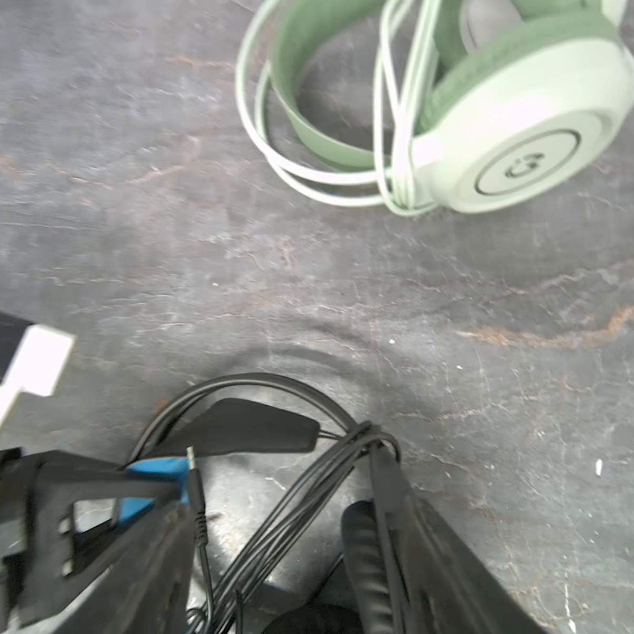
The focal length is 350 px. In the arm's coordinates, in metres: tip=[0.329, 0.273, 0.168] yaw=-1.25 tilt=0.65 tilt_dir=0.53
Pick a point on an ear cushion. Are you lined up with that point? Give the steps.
Ear cushion: at (573, 25)
Going straight down, the gripper lands at: (327, 433)
Gap right in the image ~ 0.118 m
Gap up in the image ~ 0.178 m
Image right, in the arm's axes = (cos(yaw), sin(yaw)) = (cos(-1.25), sin(-1.25)) = (0.315, -0.949)
Image up, in the arm's axes = (-sin(yaw), cos(yaw)) = (0.949, 0.315)
Move = gap right * image right + gap up * image up = 0.118 * (0.315, -0.949) + 0.178 * (0.949, 0.315) = (0.206, -0.056) m
New position = tip + move = (0.329, 0.273) + (0.206, -0.056) = (0.535, 0.217) m
Distance to move = sqrt(0.206**2 + (-0.056)**2) = 0.213 m
Lined up (within 0.02 m)? 0.213 >= 0.02, so no
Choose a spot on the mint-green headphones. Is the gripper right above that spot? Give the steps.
Mint-green headphones: at (527, 104)
Going straight down, the gripper lands at: (327, 433)
Gap right in the image ~ 0.099 m
Gap up in the image ~ 0.148 m
Image right, in the arm's axes = (cos(yaw), sin(yaw)) = (cos(-1.25), sin(-1.25)) = (0.315, -0.949)
Image up, in the arm's axes = (-sin(yaw), cos(yaw)) = (0.949, 0.315)
Move = gap right * image right + gap up * image up = 0.099 * (0.315, -0.949) + 0.148 * (0.949, 0.315) = (0.172, -0.047) m
New position = tip + move = (0.329, 0.273) + (0.172, -0.047) = (0.501, 0.226) m
Distance to move = sqrt(0.172**2 + (-0.047)**2) = 0.178 m
Lined up (within 0.02 m)? 0.178 >= 0.02, so no
